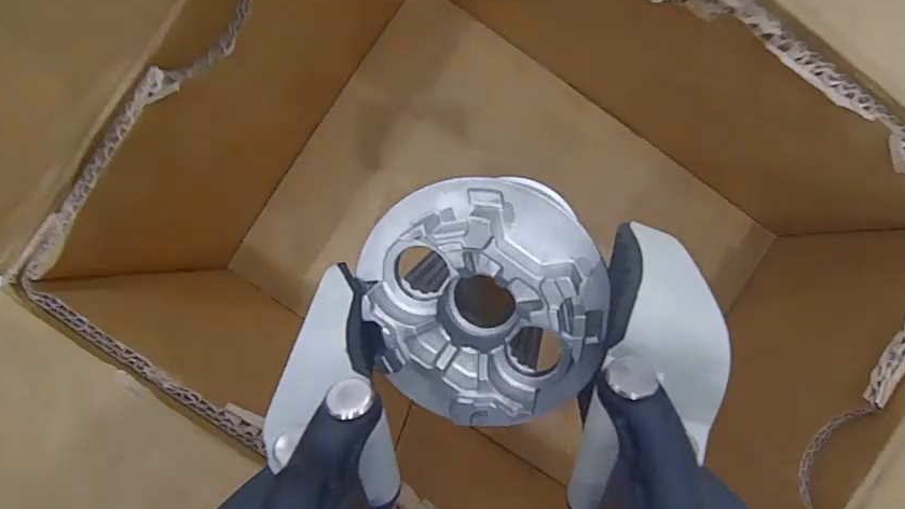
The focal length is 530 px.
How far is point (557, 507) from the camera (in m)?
0.300
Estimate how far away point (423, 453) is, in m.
0.254
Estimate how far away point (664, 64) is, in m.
0.251
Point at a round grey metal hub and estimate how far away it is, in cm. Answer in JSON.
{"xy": [475, 269], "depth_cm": 11.4}
